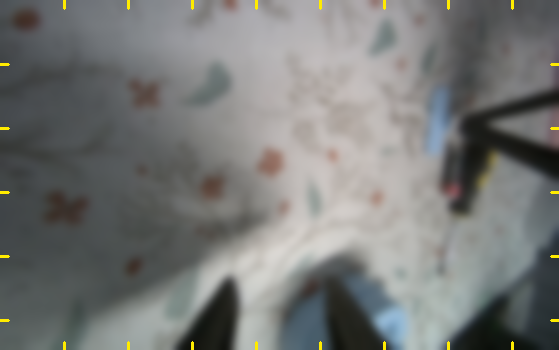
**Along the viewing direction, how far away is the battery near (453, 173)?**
19.8 cm.

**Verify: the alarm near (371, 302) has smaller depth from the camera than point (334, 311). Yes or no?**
No.

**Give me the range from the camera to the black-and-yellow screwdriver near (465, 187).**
20.7 cm.

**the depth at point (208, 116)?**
9.7 cm.

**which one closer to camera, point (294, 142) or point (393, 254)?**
Point (294, 142).

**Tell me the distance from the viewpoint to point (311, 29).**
11.4 cm.

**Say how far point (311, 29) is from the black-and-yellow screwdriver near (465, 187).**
22.1 cm.

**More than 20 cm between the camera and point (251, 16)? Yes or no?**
No.

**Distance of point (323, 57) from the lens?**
12.1 cm.

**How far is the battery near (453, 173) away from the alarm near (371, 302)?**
15.5 cm.

